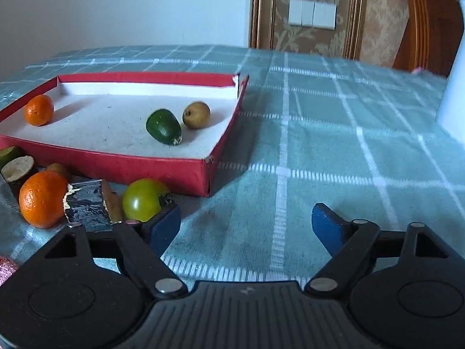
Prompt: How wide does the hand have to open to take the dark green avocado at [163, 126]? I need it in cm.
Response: 2.9

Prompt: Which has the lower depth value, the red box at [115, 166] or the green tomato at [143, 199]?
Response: green tomato

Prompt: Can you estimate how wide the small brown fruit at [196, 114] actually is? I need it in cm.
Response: 2.9

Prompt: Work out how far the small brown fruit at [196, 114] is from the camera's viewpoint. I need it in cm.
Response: 26.6

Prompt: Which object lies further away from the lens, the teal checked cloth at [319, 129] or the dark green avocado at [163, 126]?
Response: teal checked cloth

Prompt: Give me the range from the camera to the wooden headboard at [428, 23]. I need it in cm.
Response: 79.8

